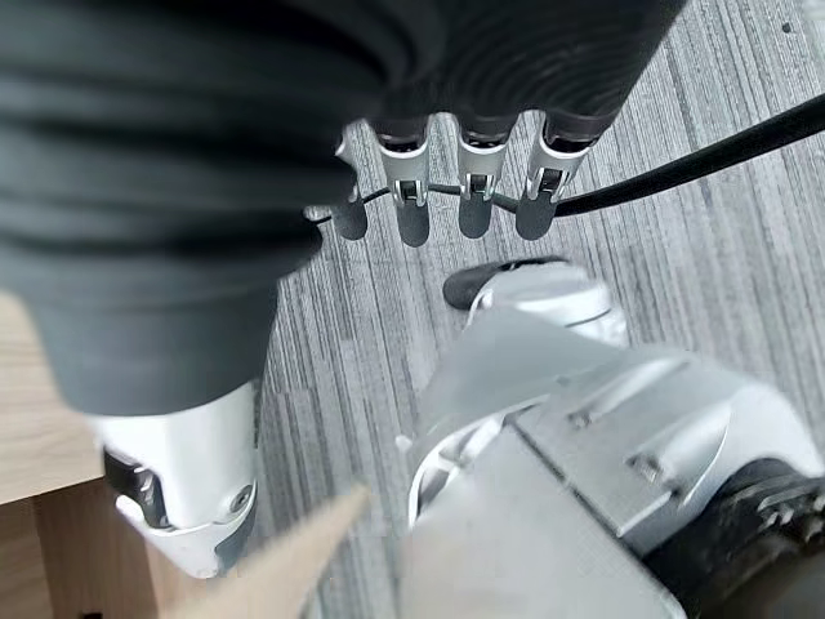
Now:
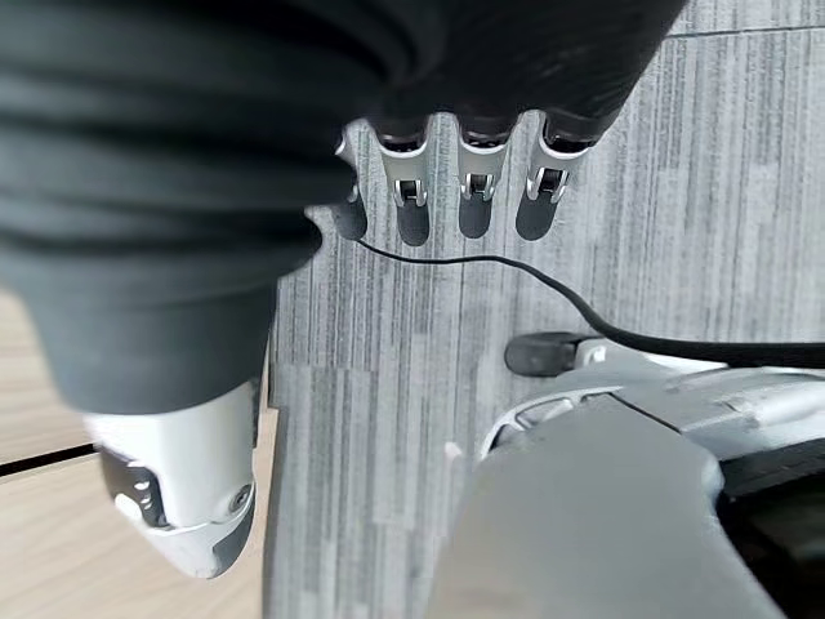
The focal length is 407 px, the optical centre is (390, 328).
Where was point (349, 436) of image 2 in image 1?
[304, 457]
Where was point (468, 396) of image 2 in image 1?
[404, 386]
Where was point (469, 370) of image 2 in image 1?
[400, 361]
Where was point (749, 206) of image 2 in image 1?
[594, 155]
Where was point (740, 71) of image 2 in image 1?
hidden
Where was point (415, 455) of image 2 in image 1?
[370, 458]
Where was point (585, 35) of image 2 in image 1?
on the gripper
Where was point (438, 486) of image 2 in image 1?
[399, 482]
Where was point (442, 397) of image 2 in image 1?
[382, 394]
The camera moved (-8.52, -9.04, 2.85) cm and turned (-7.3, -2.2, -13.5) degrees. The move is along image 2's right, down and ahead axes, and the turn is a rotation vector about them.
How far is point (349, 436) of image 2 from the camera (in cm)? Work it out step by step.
Same point in image 1: (304, 457)
Lens distortion: small
With the camera's turn undone = (304, 457) rotated by (7.3, 2.2, 13.5) degrees = (302, 381)
Disparity in y = 381 - 436 = -55 px
Pixels from centre = 381 - 328 = 53 px
Depth = (focal length * move down - pixels from centre * move ahead) / disparity = (407 * (-9.04) - 53 * 2.85) / (-55) = (-3679.28 - 151.05) / (-55) = -3830.33 / (-55) = 69.6 cm
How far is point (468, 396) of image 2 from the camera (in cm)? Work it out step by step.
Same point in image 1: (404, 386)
Lens distortion: small
With the camera's turn undone = (404, 386) rotated by (7.3, 2.2, 13.5) degrees = (412, 338)
Disparity in y = 338 - 396 = -58 px
Pixels from centre = 338 - 328 = 10 px
Depth = (focal length * move down - pixels from centre * move ahead) / disparity = (407 * (-9.04) - 10 * 2.85) / (-58) = (-3679.28 - 28.5) / (-58) = -3707.78 / (-58) = 63.9 cm
